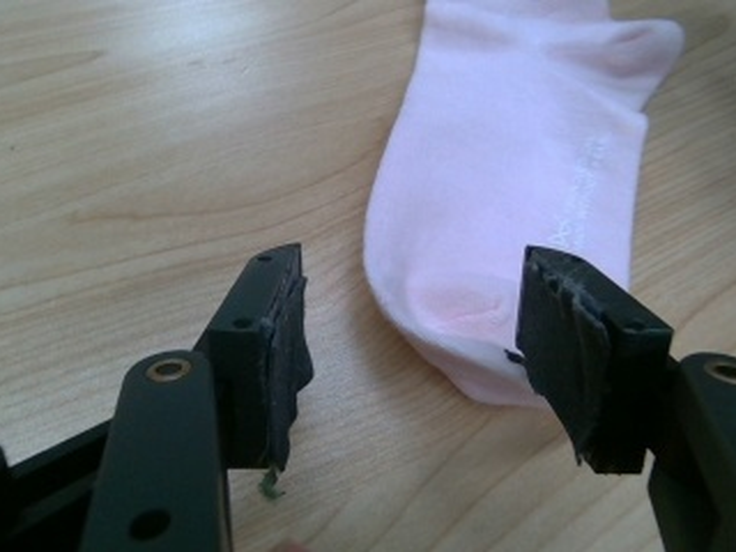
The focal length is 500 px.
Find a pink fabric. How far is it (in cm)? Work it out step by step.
Pixel: (507, 175)
Edge pixels: (383, 164), (632, 221)
Apparent size = sqrt((632 - 383)^2 + (221 - 164)^2) = 255 px
True size: about 8.4 cm
Depth = focal length * true size / apparent size = 500 * 8.4 / 255 = 16.5 cm
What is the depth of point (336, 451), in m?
0.12
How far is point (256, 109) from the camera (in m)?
0.16
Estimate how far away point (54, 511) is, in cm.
6.0
